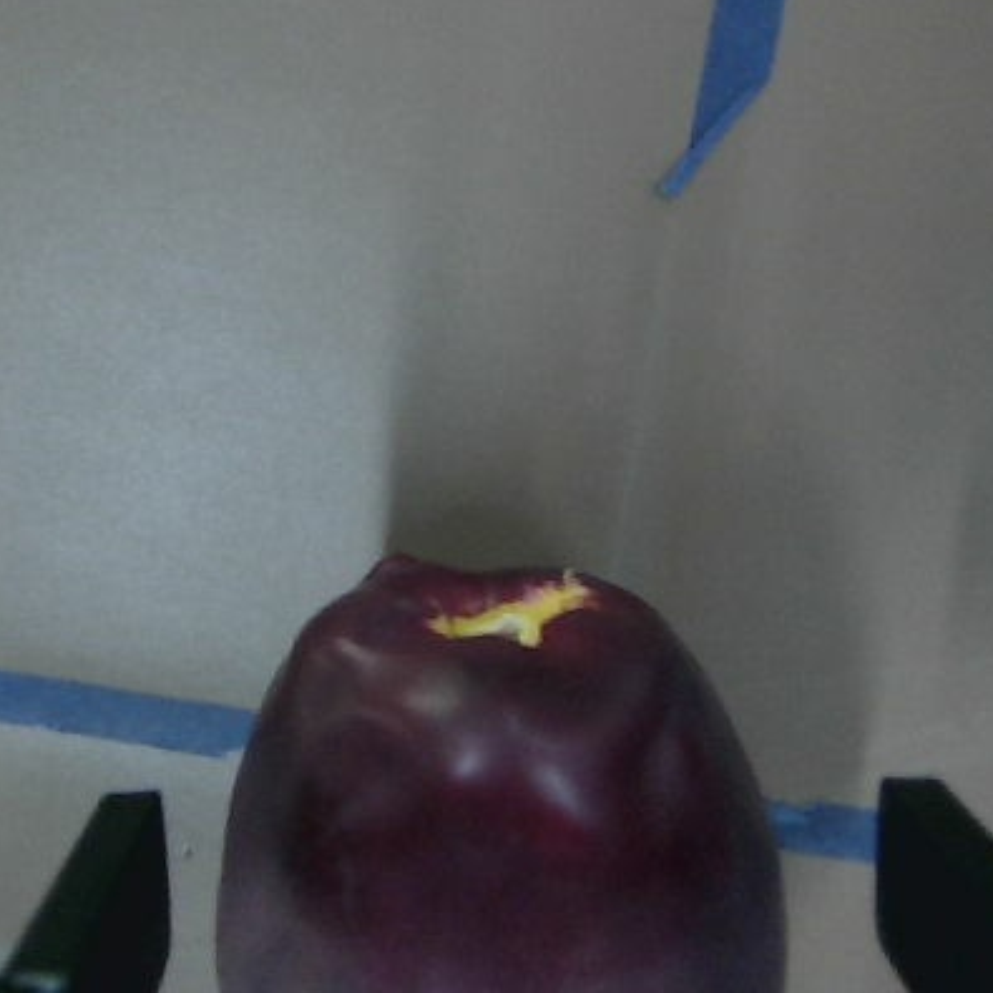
From the fingertips, the distance to the maroon apple comes to 0.022m.
